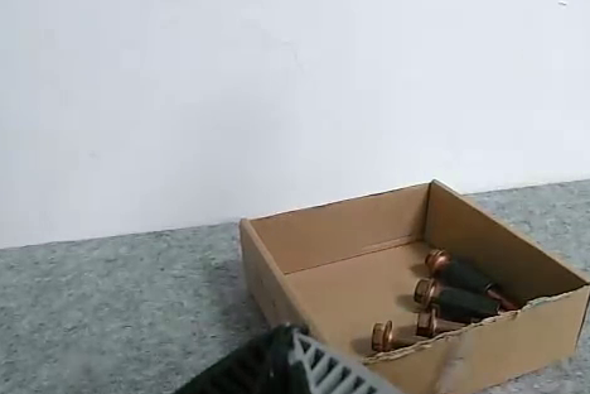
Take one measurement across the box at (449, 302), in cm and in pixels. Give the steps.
Physical size ≈ 19.0 cm
Opposite edges: (280, 214), (559, 359)
Size in the image = √((559 - 280)² + (359 - 214)²) = 314 px
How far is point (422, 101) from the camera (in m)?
0.469
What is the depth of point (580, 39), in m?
0.473
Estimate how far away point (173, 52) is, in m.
0.411
